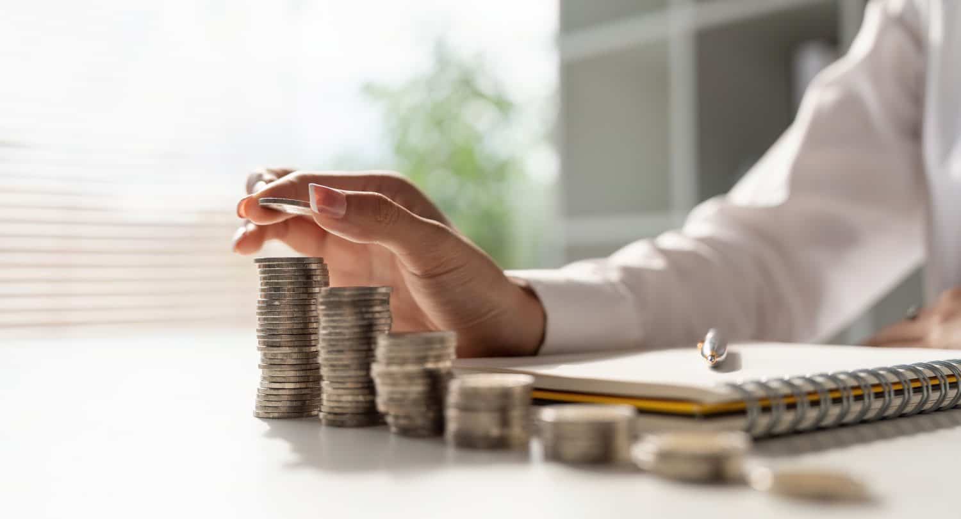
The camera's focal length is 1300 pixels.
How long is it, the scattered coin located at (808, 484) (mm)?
27 mm
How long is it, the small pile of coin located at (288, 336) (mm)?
48 mm
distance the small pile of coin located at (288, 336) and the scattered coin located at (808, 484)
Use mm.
170 mm
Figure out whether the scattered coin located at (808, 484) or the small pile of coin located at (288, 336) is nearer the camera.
The scattered coin
